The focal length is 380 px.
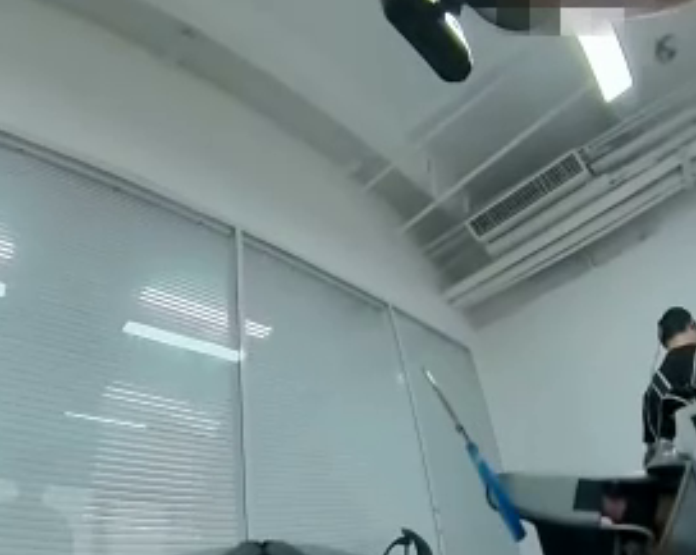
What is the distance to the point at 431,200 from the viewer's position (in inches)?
121.58

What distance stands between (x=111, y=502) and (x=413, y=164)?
105.16 inches

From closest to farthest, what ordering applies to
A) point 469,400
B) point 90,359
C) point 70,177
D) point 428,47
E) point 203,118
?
point 428,47 < point 90,359 < point 70,177 < point 203,118 < point 469,400

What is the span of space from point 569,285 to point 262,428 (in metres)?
2.691

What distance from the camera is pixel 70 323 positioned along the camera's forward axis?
0.881 meters

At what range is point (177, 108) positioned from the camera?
5.926ft

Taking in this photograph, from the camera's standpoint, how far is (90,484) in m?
0.698

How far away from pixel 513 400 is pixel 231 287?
2.271 metres

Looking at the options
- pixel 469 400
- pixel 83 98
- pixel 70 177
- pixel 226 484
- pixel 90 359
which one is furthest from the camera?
pixel 469 400

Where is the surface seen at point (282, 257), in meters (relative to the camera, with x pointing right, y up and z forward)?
(-0.297, 0.099, 1.783)

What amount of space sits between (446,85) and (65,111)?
2.171 m

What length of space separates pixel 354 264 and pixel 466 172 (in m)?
1.366

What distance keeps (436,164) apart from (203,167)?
178.1 centimetres

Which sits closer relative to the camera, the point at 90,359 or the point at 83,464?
the point at 83,464

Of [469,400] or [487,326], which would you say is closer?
[469,400]

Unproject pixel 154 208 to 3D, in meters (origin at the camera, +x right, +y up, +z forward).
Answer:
(-0.723, 0.288, 1.364)

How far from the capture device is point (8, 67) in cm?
113.1

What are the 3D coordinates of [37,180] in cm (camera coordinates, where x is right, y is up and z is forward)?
(-100.1, 37.4, 102.8)

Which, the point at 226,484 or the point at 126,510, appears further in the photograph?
the point at 226,484

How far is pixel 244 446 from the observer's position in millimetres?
1095

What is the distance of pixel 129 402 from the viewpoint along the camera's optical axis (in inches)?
35.22

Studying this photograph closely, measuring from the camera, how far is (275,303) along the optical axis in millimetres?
1575

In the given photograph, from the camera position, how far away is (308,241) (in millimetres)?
1992
